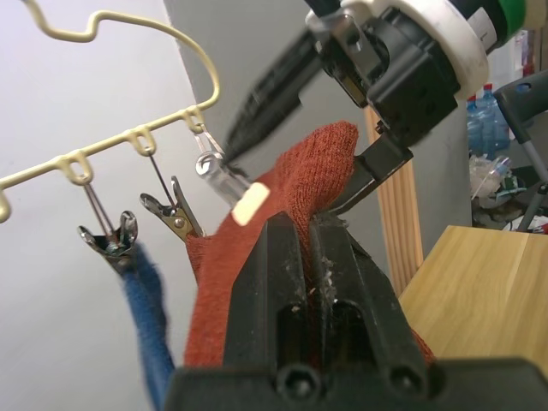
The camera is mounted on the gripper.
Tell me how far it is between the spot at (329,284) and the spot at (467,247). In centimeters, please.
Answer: Approx. 41.1 cm.
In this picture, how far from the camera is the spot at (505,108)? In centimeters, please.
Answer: Approx. 87.3 cm.
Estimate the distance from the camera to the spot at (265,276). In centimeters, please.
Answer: Approx. 6.9 cm.
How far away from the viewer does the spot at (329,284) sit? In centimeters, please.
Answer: Approx. 6.7 cm.
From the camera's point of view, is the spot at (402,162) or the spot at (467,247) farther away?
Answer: The spot at (467,247).
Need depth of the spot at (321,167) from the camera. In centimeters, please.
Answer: Approx. 11.0 cm.
